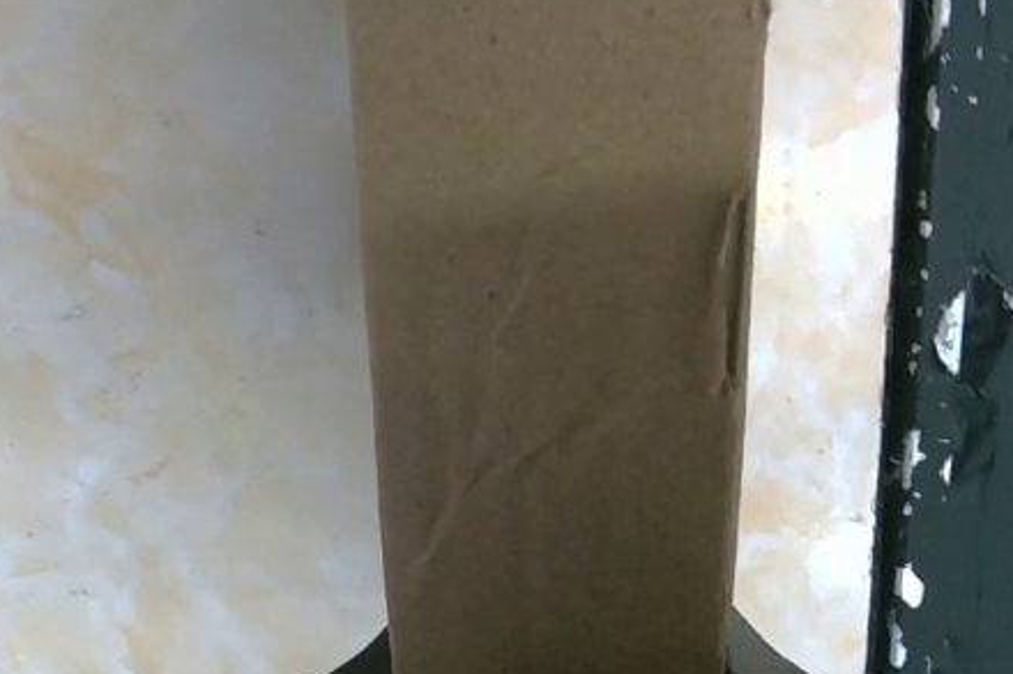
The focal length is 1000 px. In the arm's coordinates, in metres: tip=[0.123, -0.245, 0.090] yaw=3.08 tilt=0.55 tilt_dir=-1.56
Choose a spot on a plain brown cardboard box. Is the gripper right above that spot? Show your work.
Plain brown cardboard box: at (558, 33)
Spot straight below the gripper: (571, 593)
Offset right in the image ≈ 0.002 m
Offset up in the image ≈ 0.071 m
Image right, in the arm's axes = (cos(yaw), sin(yaw)) = (cos(3.08), sin(3.08)) = (-0.998, 0.062)
Image up, in the arm's axes = (-sin(yaw), cos(yaw)) = (-0.062, -0.998)
Move = offset right × image right + offset up × image up = 0.002 × (-0.998, 0.062) + 0.071 × (-0.062, -0.998) = (-0.006, -0.071) m
Goal = tip + move = (0.123, -0.245) + (-0.006, -0.071) = (0.117, -0.316) m
Length of the move = √((-0.006)² + (-0.071)²) = 0.071 m
Lined up (within 0.02 m)? 0.071 ≥ 0.02, so no
